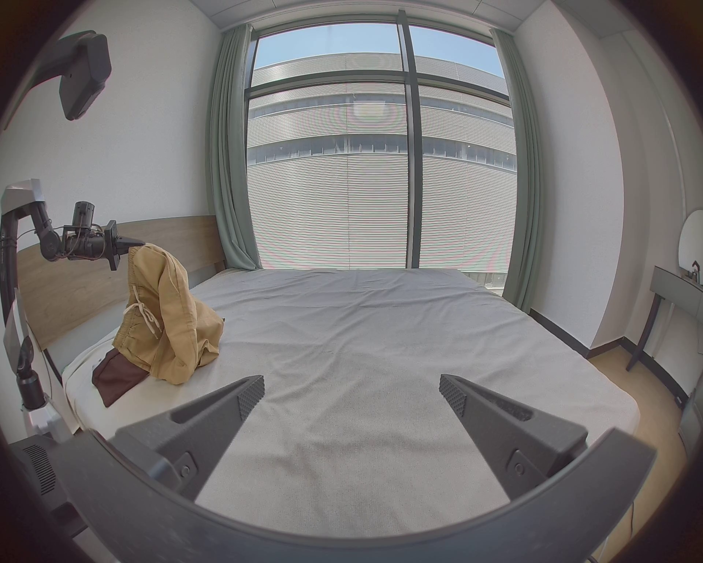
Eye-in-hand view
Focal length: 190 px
Looking at pixel (x=268, y=448) and pixel (x=252, y=328), the camera sits closer to pixel (x=268, y=448).
Depth-wise, of pixel (x=264, y=419) and pixel (x=513, y=302), the nearer is pixel (x=264, y=419).
A string stretched from pixel (x=443, y=432) to pixel (x=465, y=171) would measure 167.4 cm.
The camera sees pixel (x=443, y=432) at a depth of 27.2 cm.
Relative to the camera, pixel (x=465, y=171) sits at a depth of 123.4 cm.
The distance between the lens and pixel (x=426, y=433) is 27.7 cm.
